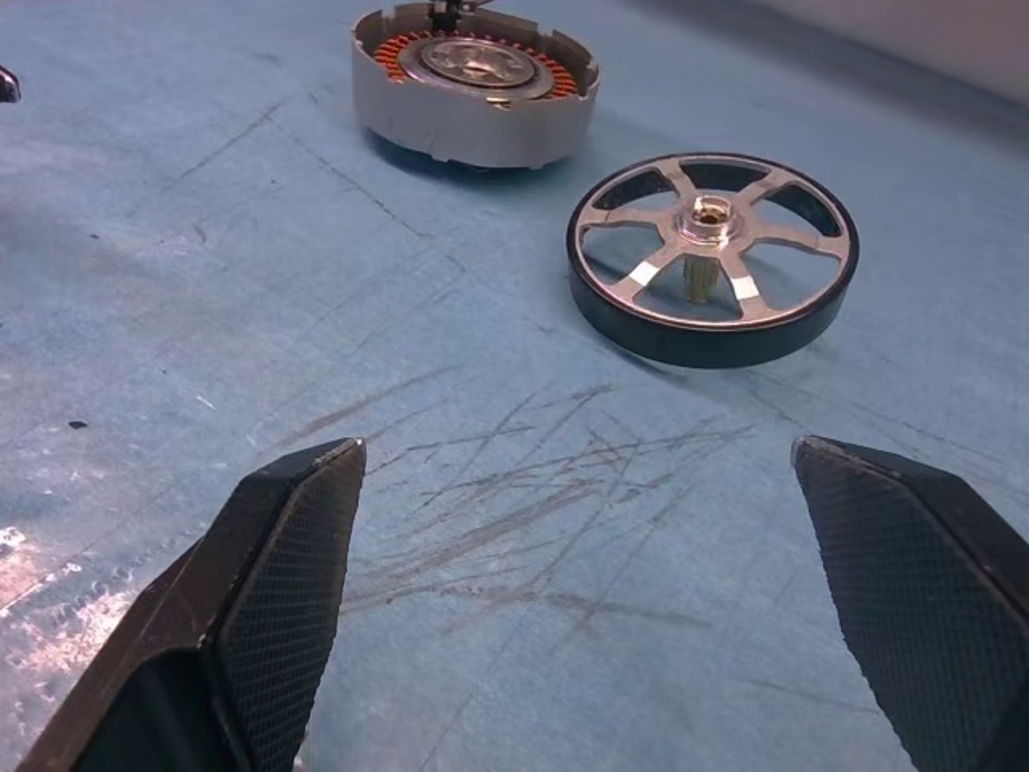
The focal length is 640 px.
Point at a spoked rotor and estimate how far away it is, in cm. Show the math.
Location: (709, 232)
Endpoints: (571, 260), (856, 260)
Span in the image = 856 - 571 = 285 px
True span ≈ 8.3 cm
Distance from the camera = focal length * true span / span in the image = 640 * 8.3 / 285 = 18.6 cm
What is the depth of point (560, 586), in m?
0.135
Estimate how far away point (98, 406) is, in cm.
14.7
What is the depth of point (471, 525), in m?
0.142
